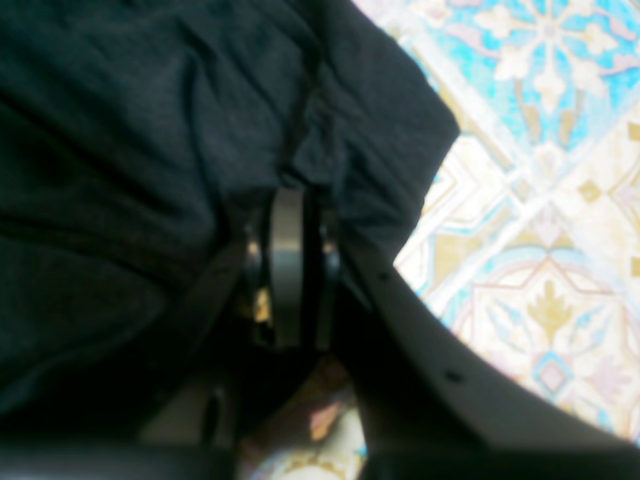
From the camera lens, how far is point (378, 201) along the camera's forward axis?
11.1 cm

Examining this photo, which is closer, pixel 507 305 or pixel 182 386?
pixel 182 386

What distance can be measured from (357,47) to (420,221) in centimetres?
5.8

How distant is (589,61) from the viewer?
0.14 m

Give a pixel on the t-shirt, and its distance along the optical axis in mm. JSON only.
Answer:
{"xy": [73, 167], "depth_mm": 98}

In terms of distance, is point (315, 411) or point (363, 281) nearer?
point (363, 281)

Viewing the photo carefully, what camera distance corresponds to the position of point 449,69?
131 mm

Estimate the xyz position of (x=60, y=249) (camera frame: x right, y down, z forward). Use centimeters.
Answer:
(-7.0, 0.3, 9.5)

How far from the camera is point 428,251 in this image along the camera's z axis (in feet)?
0.40

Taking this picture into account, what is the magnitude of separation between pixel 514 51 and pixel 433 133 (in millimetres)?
52

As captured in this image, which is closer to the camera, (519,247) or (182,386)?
(182,386)

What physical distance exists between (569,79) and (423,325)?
0.13 m

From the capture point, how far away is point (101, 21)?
102mm

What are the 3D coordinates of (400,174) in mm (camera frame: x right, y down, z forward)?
(24, -20, 112)

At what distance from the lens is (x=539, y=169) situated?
13.4 centimetres

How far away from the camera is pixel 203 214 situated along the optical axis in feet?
0.34

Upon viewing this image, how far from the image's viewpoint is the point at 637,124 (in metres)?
0.14

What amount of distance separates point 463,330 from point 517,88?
8.9 centimetres
